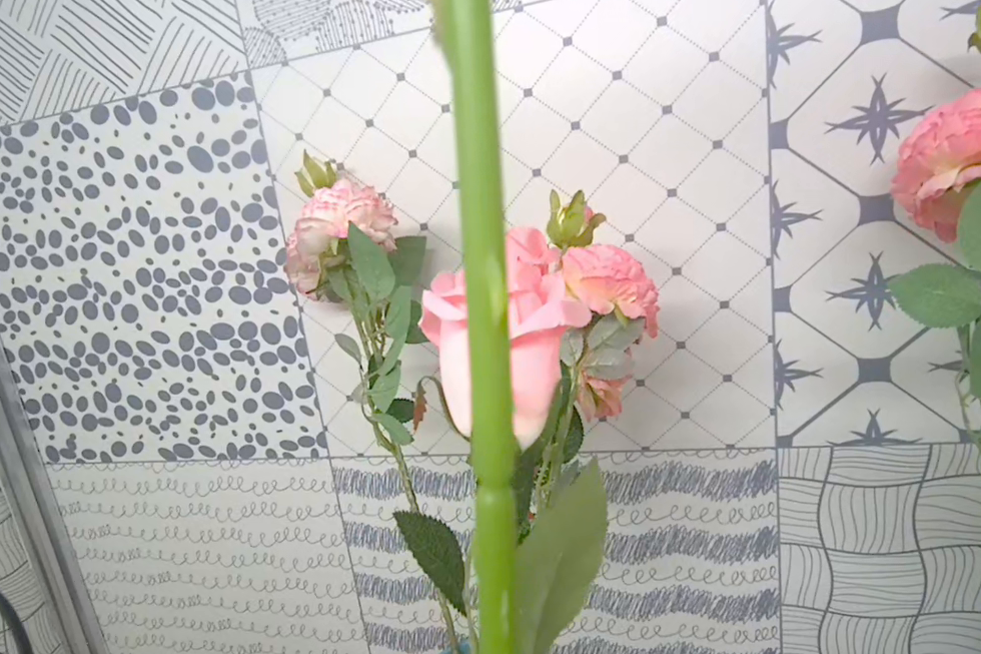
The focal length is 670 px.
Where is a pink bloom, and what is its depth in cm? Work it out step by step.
Location: (605, 274)
Opposite edges: (562, 260), (658, 302)
Size in pixels = √((658 - 562)² + (302 - 260)²) = 105 px
Actual size ≈ 6.2 cm
Distance from the camera = focal length × actual size / size in pixels = 670 × 6.2 / 105 = 39.6 cm
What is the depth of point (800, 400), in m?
0.530
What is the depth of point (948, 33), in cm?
43.9
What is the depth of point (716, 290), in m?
0.524
